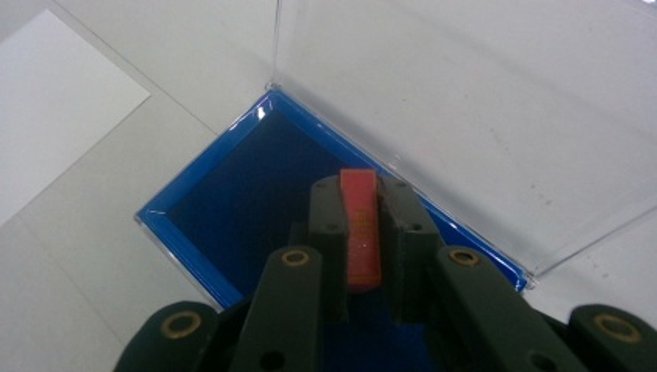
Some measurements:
Operator: Which lies at a shorter distance from the camera: the point at column 392, row 96 or the shallow blue tray at column 233, row 192?
Robot: shallow blue tray at column 233, row 192
Operator: What's the depth to the point at column 540, row 290, in mm? No need to be exact. Leave out the unit.
Robot: 134
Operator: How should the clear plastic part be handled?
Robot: Gently, so it doesn't crack or get scratched
Operator: Tell me if the point at column 177, row 177 is farther away than the point at column 541, row 90. (Y/N)
Robot: N
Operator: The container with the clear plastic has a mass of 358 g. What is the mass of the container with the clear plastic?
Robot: 358 g
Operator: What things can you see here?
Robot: A red block, dark gripper fingers, a blue-based container with clear plastic, and a white sheet
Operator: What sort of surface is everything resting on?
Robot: A plain, pale, flat surface with thin seams
